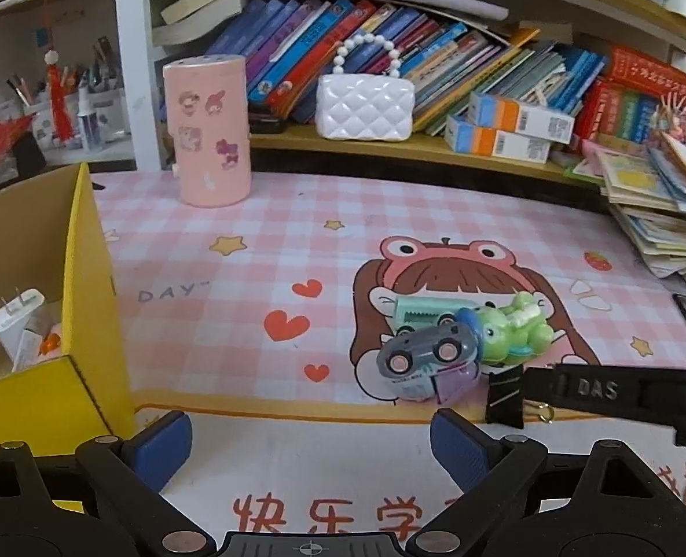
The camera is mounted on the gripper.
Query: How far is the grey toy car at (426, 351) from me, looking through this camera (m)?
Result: I'd say 0.241m.
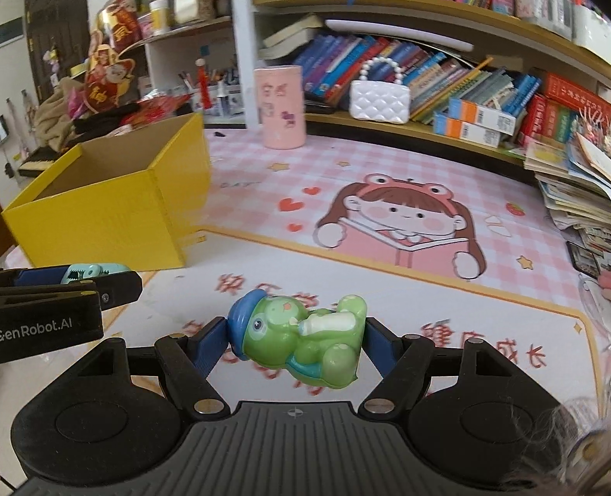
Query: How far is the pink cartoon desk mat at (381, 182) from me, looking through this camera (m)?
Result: I'd say 0.423m.
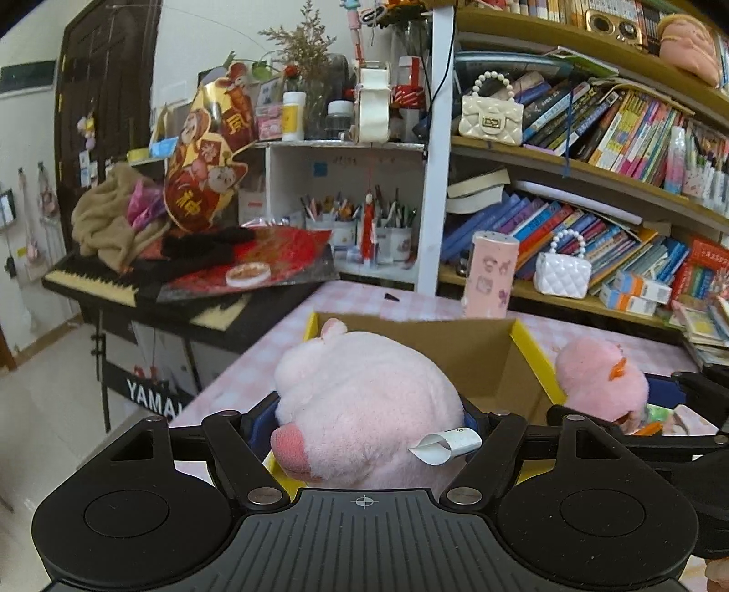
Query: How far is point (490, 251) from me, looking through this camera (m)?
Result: I'd say 0.519m.
